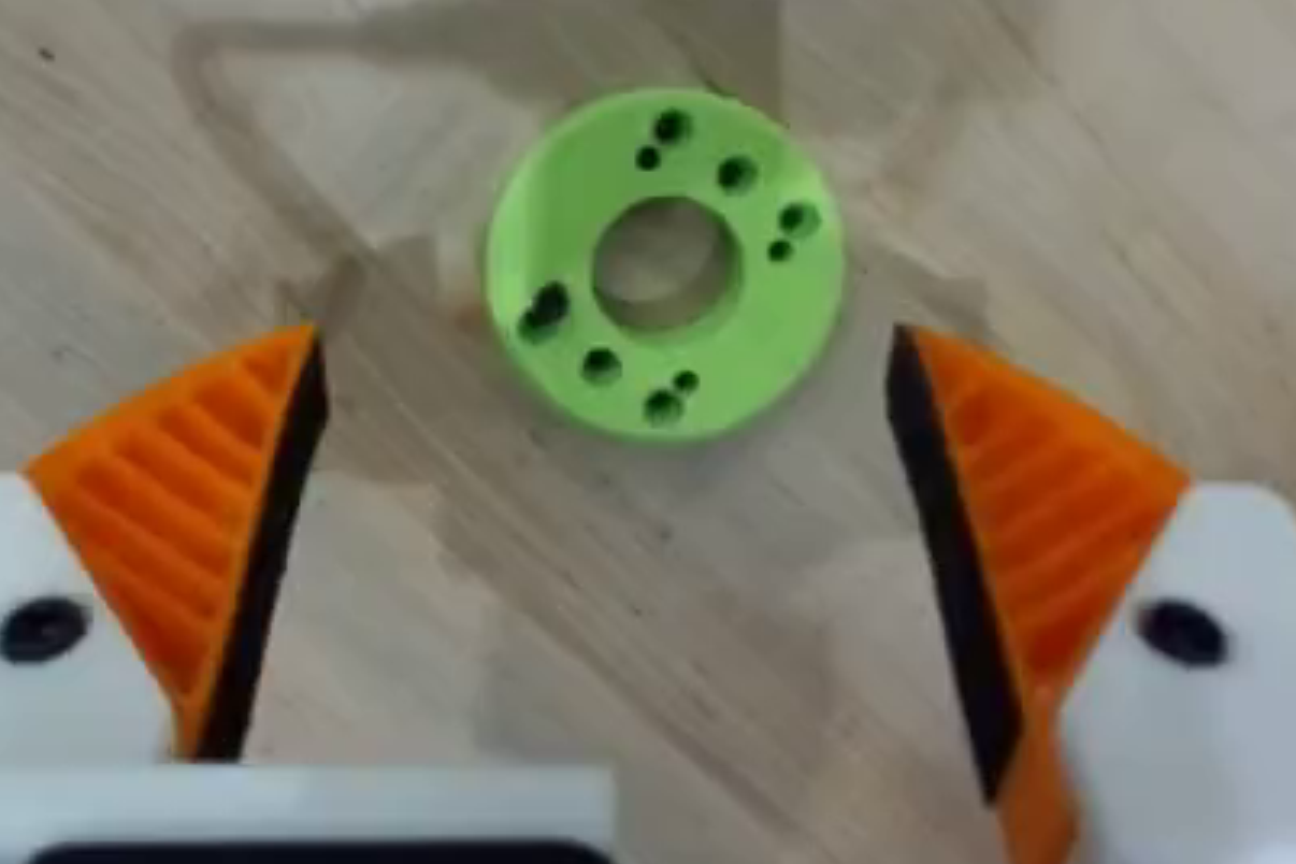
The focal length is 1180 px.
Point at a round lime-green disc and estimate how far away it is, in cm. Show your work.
Position in the image: (672, 385)
Endpoints: (540, 389), (789, 140)
Apparent span = √((789 − 540)² + (389 − 140)²) = 352 px
Real span ≈ 8.5 cm
Depth = focal length × real span / apparent span = 1180 × 8.5 / 352 = 28.5 cm
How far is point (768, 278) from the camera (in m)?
0.289
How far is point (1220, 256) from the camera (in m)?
0.321
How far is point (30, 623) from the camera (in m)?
0.150
